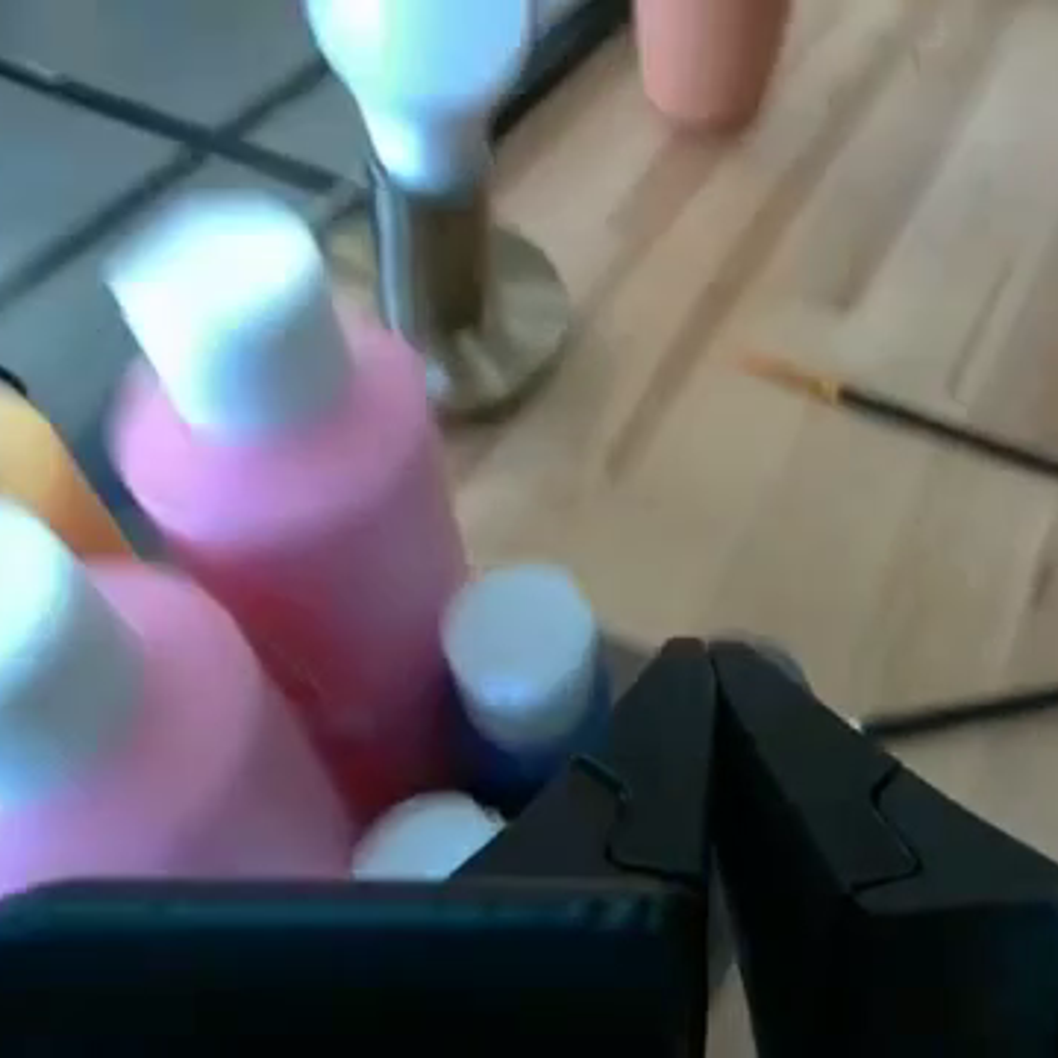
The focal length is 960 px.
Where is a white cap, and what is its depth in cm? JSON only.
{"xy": [218, 280], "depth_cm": 12.8}
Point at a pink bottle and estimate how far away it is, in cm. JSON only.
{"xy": [48, 700], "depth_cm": 10.5}
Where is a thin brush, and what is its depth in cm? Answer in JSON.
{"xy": [821, 386], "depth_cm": 34.8}
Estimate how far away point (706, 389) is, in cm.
34.7
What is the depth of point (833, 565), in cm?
30.1
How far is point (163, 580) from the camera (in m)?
0.134
